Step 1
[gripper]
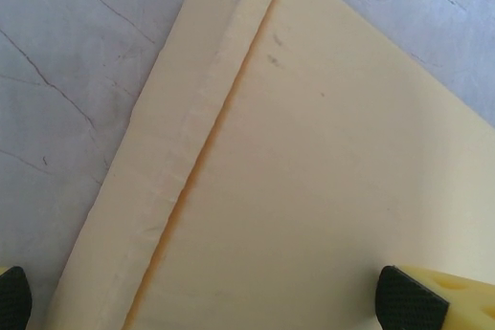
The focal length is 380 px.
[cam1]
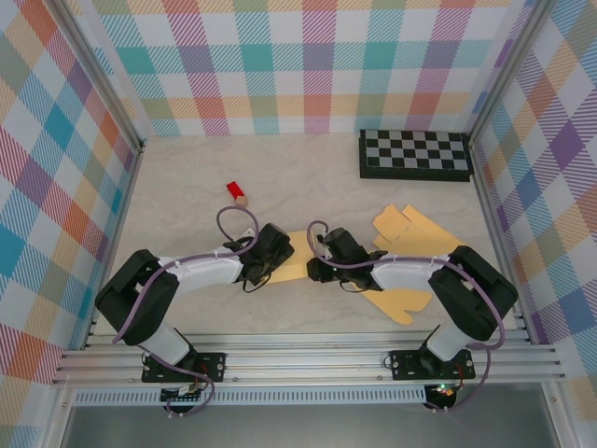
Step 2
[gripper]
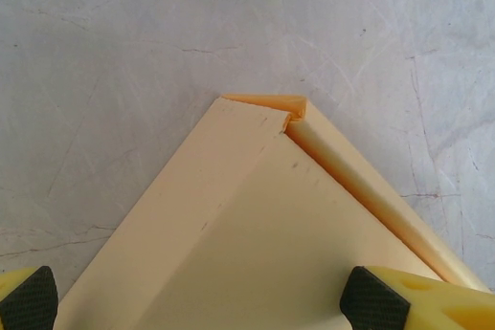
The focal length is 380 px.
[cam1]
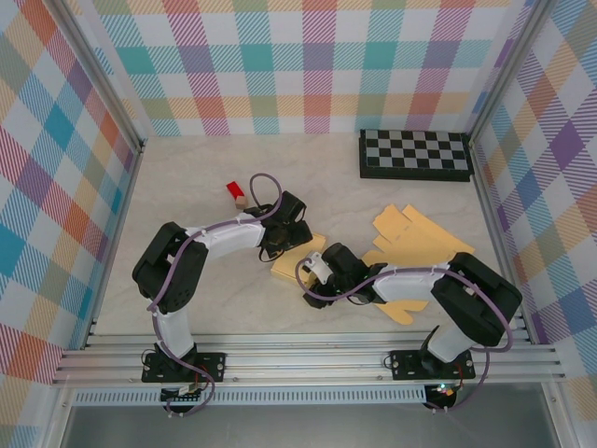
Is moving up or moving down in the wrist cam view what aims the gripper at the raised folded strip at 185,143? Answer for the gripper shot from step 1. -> up
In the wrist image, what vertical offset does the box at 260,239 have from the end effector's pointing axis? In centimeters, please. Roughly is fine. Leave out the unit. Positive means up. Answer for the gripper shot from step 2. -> 2
